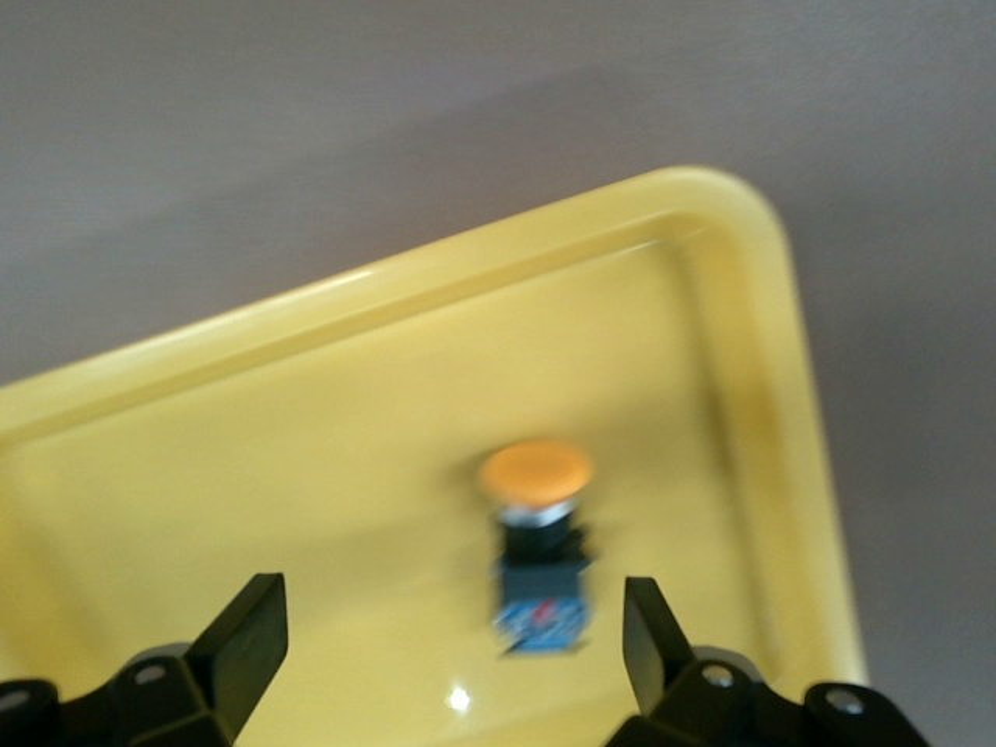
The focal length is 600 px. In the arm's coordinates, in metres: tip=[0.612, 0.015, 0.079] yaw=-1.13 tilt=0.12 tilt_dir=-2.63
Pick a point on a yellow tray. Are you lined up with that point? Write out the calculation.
Yellow tray: at (302, 434)
Where the gripper would land: (471, 475)
Offset right in the image ≈ -0.067 m
Offset up in the image ≈ 0.018 m
Image right, in the arm's axes = (cos(yaw), sin(yaw)) = (cos(-1.13), sin(-1.13)) = (0.427, -0.904)
Image up, in the arm's axes = (-sin(yaw), cos(yaw)) = (0.904, 0.427)
Move = offset right × image right + offset up × image up = -0.067 × (0.427, -0.904) + 0.018 × (0.904, 0.427) = (-0.012, 0.068) m
Goal = tip + move = (0.612, 0.015) + (-0.012, 0.068) = (0.600, 0.083) m
Length of the move = √((-0.012)² + 0.068²) = 0.069 m
Lined up (within 0.02 m)? 0.069 ≥ 0.02, so no
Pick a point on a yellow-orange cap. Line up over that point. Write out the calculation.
Yellow-orange cap: at (534, 473)
Where the gripper would land: (471, 475)
Offset right in the image ≈ 0.024 m
Offset up in the image ≈ 0.010 m
Image right, in the arm's axes = (cos(yaw), sin(yaw)) = (cos(-1.13), sin(-1.13)) = (0.427, -0.904)
Image up, in the arm's axes = (-sin(yaw), cos(yaw)) = (0.904, 0.427)
Move = offset right × image right + offset up × image up = 0.024 × (0.427, -0.904) + 0.010 × (0.904, 0.427) = (0.019, -0.017) m
Goal = tip + move = (0.612, 0.015) + (0.019, -0.017) = (0.631, -0.002) m
Length of the move = √(0.019² + (-0.017)²) = 0.025 m
Lined up to begin with (within 0.02 m)? 0.025 ≥ 0.02, so no
